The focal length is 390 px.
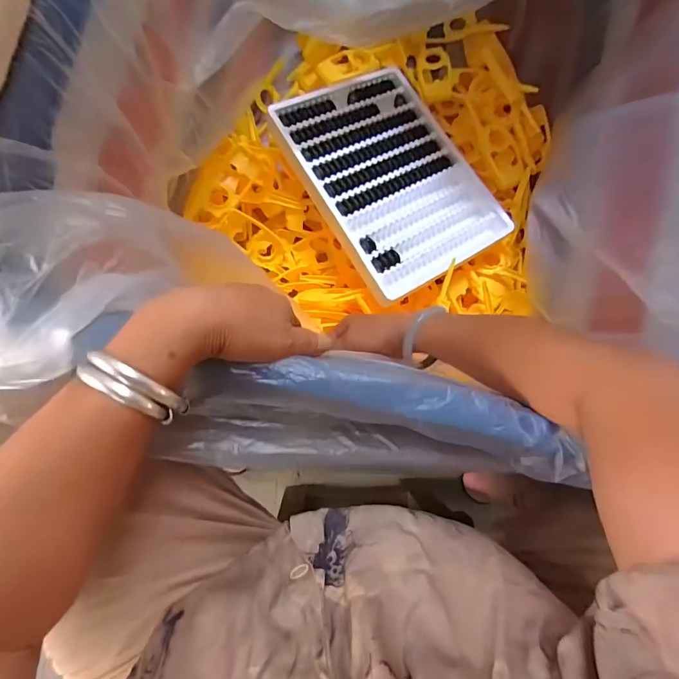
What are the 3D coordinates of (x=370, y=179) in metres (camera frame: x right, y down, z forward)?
(0.046, -0.244, 0.598)

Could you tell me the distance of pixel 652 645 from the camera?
0.495 feet

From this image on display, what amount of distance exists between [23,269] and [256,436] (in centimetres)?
17.6

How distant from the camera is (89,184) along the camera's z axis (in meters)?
0.352

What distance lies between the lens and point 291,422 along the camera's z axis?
0.305m

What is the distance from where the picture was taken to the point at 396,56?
2.313 feet

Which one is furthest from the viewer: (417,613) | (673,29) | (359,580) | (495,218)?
(495,218)

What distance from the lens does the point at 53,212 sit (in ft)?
0.811

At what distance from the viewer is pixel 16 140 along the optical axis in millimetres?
287

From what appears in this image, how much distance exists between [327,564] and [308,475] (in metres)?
0.447

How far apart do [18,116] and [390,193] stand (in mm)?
445

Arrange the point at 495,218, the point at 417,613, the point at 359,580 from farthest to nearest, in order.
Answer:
the point at 495,218, the point at 359,580, the point at 417,613

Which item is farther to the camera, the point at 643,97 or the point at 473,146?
the point at 473,146

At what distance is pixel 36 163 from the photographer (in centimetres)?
29.8

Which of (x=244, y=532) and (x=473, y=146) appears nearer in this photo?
(x=244, y=532)

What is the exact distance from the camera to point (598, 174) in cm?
50.6

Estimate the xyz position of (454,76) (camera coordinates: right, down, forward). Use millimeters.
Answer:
(204, -467, 699)

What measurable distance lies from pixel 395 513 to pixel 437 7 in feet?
2.105

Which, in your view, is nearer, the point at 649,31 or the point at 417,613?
the point at 417,613

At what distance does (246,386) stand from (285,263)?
0.411 m

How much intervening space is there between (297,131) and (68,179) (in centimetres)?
35.3

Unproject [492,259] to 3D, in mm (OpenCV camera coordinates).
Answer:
(253, -133, 652)

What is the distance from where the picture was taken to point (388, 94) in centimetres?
65.0
